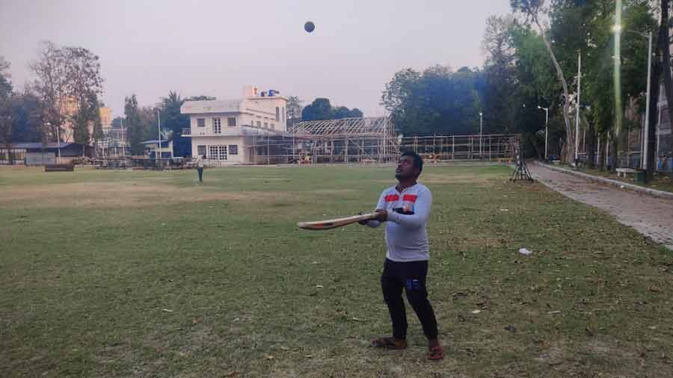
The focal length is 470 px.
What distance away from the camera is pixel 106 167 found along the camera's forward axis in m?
46.8

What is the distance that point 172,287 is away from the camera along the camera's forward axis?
5582mm

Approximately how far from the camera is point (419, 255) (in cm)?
357

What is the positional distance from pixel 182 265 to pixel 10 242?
4.17 meters

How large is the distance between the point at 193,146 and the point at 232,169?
69.1 feet

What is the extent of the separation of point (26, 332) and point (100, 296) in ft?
3.38

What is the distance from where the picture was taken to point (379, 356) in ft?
12.0

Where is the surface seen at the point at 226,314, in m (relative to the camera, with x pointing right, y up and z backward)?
(-1.09, -1.24, -4.66)

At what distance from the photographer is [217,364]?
356 cm

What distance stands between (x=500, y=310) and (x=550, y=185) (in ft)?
56.1

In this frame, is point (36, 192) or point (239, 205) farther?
point (36, 192)

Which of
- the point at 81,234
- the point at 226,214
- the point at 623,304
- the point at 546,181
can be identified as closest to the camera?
the point at 623,304

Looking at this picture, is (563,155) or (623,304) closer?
(623,304)

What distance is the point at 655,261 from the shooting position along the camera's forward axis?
6.59 meters

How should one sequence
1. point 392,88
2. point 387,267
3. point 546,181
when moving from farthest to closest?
point 392,88 > point 546,181 > point 387,267

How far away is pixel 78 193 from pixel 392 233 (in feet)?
60.3

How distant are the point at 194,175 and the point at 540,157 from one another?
141 feet

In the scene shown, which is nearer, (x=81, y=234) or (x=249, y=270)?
(x=249, y=270)

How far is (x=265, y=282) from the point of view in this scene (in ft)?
19.0

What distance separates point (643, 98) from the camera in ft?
78.3

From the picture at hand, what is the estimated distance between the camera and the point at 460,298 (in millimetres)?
5082

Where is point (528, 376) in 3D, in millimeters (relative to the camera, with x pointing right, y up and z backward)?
(1361, -1329, -3334)

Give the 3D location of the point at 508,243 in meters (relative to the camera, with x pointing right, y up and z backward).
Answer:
(2.92, -0.92, -7.96)
